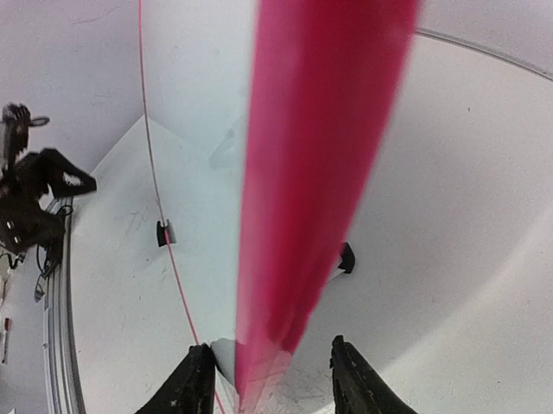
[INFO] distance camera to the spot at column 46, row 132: 601 millimeters
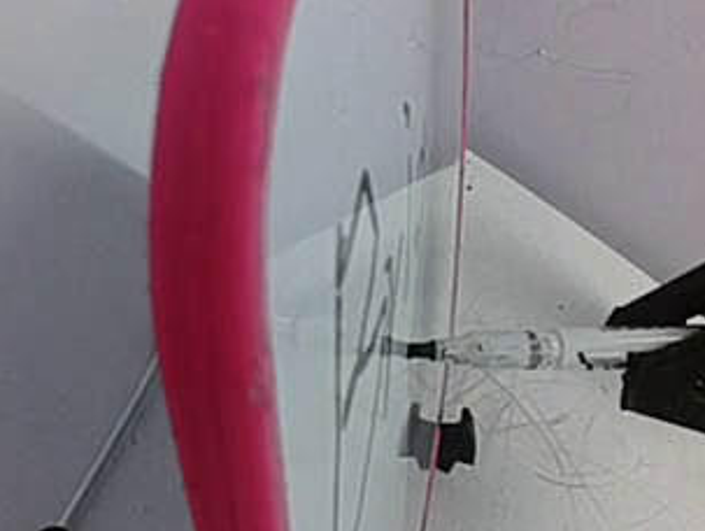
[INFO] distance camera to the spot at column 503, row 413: 478 millimeters
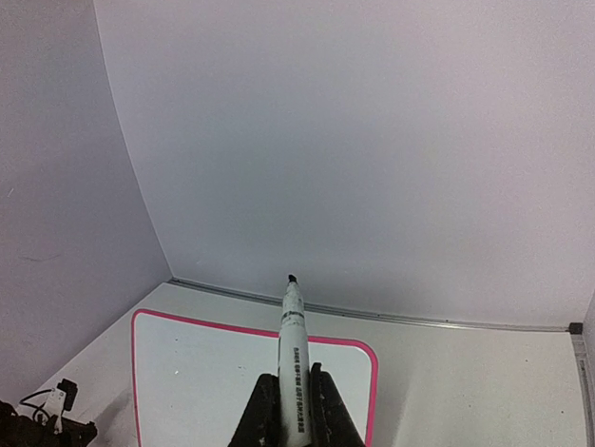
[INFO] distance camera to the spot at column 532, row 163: 416 millimeters
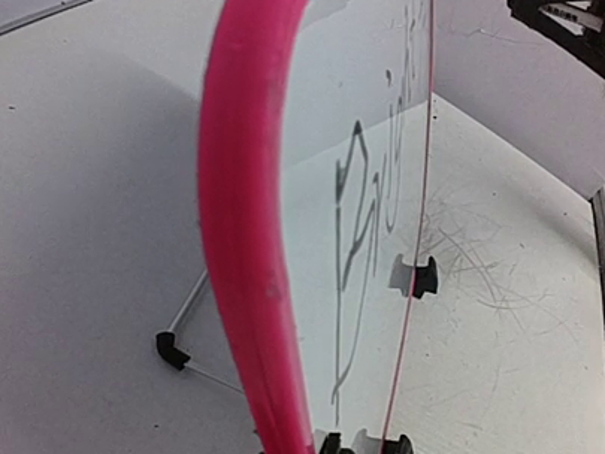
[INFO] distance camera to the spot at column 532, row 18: 260 millimeters
